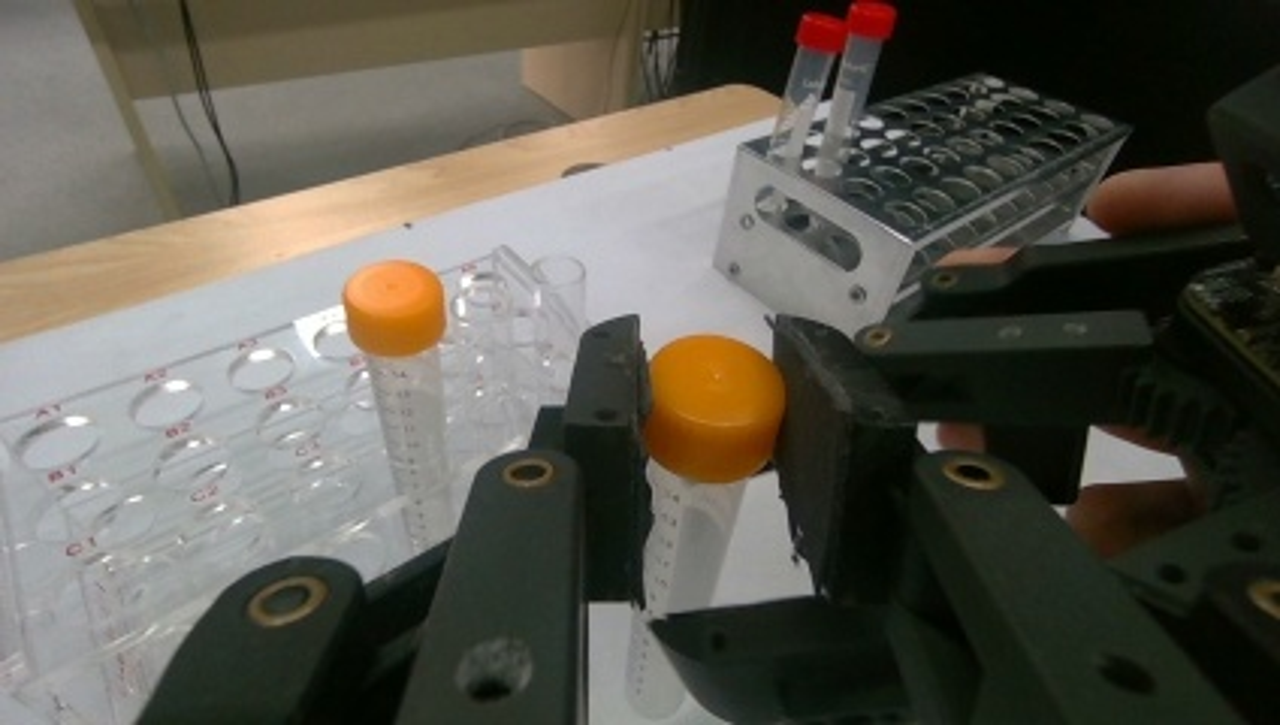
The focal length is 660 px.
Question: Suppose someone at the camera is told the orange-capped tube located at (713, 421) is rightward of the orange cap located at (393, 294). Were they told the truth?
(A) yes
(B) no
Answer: A

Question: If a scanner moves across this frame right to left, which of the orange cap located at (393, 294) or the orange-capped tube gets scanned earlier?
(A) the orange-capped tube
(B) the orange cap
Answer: A

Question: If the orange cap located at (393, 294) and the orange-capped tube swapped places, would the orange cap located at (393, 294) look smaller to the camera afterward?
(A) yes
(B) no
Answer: B

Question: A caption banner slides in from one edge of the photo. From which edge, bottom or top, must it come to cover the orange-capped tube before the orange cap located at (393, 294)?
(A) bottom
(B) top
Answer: A

